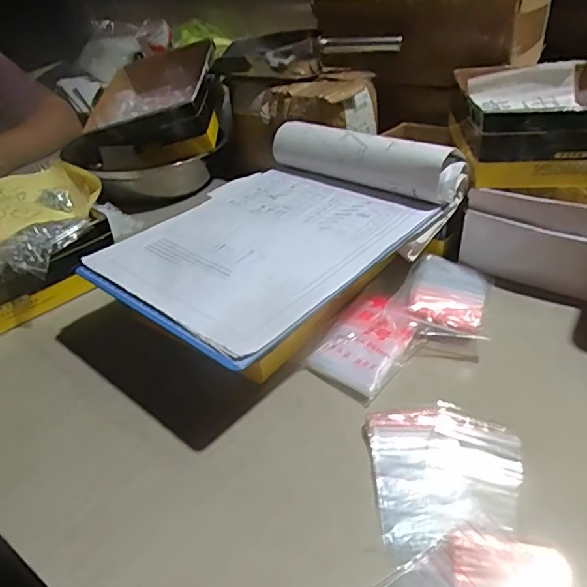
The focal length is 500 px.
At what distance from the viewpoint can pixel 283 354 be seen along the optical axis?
43.8cm

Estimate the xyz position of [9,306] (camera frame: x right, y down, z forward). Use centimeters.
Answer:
(-28.9, 1.3, 50.4)

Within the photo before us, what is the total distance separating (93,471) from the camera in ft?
1.203

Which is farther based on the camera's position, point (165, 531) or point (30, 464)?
point (30, 464)

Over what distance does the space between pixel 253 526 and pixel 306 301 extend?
161mm

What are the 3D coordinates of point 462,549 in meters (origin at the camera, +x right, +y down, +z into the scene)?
(0.099, 0.151, 0.291)

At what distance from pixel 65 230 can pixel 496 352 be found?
43.8 centimetres

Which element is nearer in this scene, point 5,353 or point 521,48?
point 5,353

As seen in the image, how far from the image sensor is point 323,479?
1.135 ft

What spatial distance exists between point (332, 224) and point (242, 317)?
0.532 ft

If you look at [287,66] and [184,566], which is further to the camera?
[287,66]

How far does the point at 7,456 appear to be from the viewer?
37.5 cm

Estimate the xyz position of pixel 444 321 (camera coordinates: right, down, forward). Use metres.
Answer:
(0.136, 0.025, 0.445)

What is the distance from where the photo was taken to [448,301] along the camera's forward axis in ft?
1.505

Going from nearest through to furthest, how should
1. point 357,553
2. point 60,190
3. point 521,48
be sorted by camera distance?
point 357,553
point 60,190
point 521,48

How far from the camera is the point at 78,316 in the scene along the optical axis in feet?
1.748

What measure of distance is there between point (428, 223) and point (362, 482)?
25.1 cm

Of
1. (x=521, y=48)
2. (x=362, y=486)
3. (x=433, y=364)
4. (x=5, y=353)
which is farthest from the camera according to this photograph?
(x=521, y=48)

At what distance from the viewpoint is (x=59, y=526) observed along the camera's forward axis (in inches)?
12.96

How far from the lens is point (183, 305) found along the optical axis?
392mm

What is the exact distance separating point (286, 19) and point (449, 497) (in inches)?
36.72

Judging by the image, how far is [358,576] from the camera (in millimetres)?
288

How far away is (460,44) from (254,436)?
639 mm
